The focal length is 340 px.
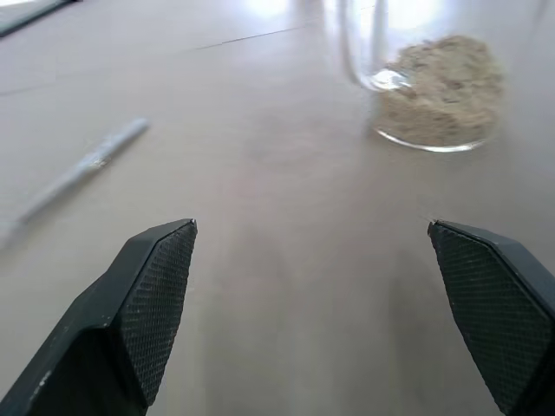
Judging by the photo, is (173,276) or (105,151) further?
(105,151)

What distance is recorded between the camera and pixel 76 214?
0.162 meters

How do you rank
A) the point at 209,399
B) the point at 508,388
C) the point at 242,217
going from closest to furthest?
the point at 508,388 < the point at 209,399 < the point at 242,217

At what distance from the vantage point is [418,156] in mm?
167

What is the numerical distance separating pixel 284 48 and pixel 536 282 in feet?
0.738

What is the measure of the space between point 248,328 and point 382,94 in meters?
0.125

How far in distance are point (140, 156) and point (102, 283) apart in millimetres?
132

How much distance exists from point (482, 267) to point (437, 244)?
0.077 feet

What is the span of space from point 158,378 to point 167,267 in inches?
0.93

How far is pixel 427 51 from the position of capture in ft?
0.562

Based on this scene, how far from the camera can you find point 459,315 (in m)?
0.086

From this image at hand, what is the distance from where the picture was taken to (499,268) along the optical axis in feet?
0.231

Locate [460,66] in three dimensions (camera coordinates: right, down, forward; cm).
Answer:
(8.9, -7.1, 16.8)

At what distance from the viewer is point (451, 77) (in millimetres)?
166

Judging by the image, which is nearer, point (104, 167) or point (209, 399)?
point (209, 399)

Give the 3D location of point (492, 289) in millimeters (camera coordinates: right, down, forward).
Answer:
(45, 17, 72)

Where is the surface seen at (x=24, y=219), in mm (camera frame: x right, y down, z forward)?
(-123, 5, 163)

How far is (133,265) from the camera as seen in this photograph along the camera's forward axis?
68 mm

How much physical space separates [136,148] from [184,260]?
0.117 meters

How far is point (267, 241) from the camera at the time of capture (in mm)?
135

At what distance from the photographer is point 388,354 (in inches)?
3.88

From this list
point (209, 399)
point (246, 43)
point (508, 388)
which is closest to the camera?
point (508, 388)

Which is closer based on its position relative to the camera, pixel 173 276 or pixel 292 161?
pixel 173 276
